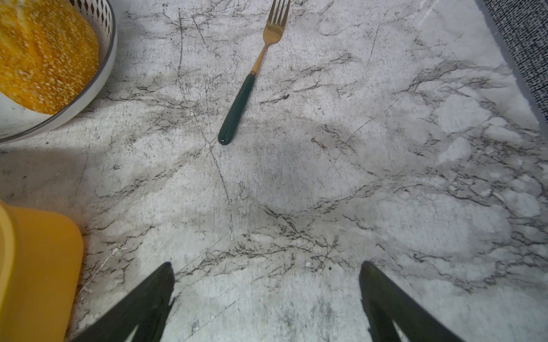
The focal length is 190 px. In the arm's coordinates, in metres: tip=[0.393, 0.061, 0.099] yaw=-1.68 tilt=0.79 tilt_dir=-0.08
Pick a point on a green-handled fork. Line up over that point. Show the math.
Green-handled fork: at (237, 109)
Spot straight below the gripper: (270, 257)
Offset right in the image ~ -0.037 m
Offset up in the image ~ 0.139 m
Image right, in the arm's axes = (cos(yaw), sin(yaw)) = (cos(-1.68), sin(-1.68)) = (-0.109, -0.994)
Image up, in the arm's axes = (-sin(yaw), cos(yaw)) = (0.994, -0.109)
Move = offset right * image right + offset up * image up = -0.037 * (-0.109, -0.994) + 0.139 * (0.994, -0.109) = (0.142, 0.022) m
Target = tip + move = (0.393, 0.061) + (0.142, 0.022) = (0.535, 0.083) m
Length of the move = sqrt(0.142**2 + 0.022**2) = 0.144 m
Lined up before moving (within 0.02 m)? 0.144 >= 0.02, so no
